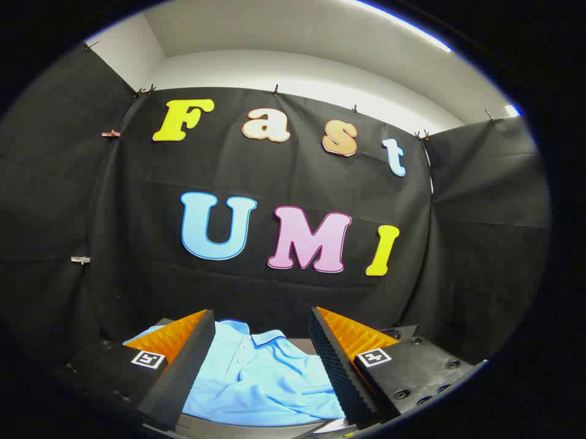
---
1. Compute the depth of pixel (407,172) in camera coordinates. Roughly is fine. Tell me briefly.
About 1030 millimeters.
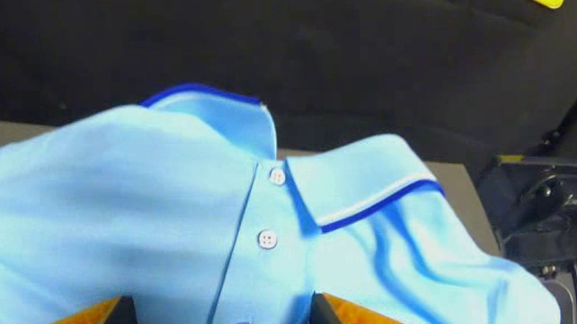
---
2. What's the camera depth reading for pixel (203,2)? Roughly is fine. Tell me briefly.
Estimated at 552 millimeters.
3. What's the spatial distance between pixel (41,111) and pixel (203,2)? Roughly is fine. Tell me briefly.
I'd say 475 millimeters.
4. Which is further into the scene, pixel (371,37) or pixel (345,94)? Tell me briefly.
Pixel (345,94) is further away.
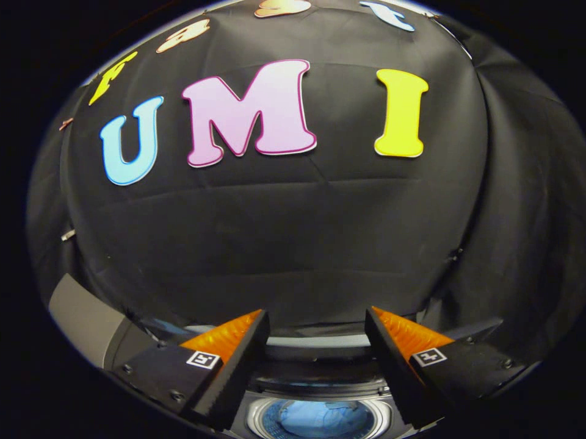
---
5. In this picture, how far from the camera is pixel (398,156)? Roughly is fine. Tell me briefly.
Approximately 454 millimeters.
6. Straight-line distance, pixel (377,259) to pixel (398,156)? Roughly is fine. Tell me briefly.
Estimated: 385 millimeters.
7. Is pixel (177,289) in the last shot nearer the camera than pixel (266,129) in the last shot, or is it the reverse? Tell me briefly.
Pixel (266,129) in the last shot.
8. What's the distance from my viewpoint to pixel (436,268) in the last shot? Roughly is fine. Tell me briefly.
Roughly 613 millimeters.
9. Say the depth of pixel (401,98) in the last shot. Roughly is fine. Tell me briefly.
About 373 millimeters.
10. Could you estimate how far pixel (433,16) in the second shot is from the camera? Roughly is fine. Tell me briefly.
The depth is 616 millimeters.
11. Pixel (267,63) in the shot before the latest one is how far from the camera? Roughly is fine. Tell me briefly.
I'd say 669 millimeters.
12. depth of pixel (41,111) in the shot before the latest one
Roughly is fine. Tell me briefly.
Depth: 667 millimeters.
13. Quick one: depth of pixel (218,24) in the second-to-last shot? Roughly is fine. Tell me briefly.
Pixel (218,24) in the second-to-last shot sits about 590 millimeters away.
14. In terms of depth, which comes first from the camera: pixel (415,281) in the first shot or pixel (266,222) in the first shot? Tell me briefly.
Pixel (266,222) in the first shot is the nearer one.
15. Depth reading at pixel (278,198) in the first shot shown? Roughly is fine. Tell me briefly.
The camera is 837 millimeters from pixel (278,198) in the first shot shown.
